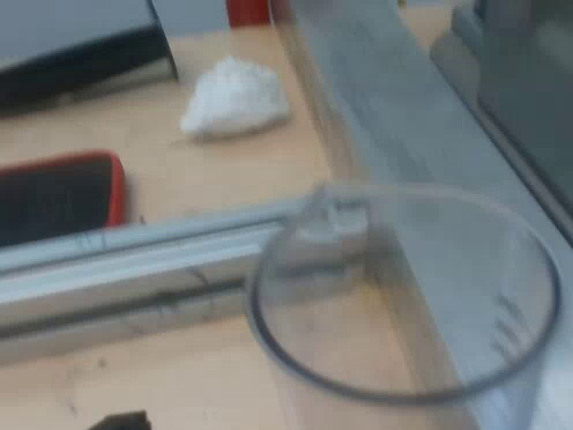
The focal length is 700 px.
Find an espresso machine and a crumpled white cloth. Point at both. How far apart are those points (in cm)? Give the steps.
Espresso machine: pixel (566, 127), depth ≈ 22.6 cm
Crumpled white cloth: pixel (237, 98), depth ≈ 35.2 cm
Gap in the image plane ≈ 13.8 cm
Depth gap = 35.2 - 22.6 = 12.6 cm
Straight-line distance = sqrt(gap in the image plane^2 + depth gap^2) = sqrt(13.8^2 + 12.6^2) = 18.7 cm
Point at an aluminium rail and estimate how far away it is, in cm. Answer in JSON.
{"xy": [128, 249], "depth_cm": 26.0}
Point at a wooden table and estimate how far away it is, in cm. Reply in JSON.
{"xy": [150, 393], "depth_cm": 24.5}
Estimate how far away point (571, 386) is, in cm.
17.7
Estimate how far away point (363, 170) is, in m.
0.26
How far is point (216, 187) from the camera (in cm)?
33.4
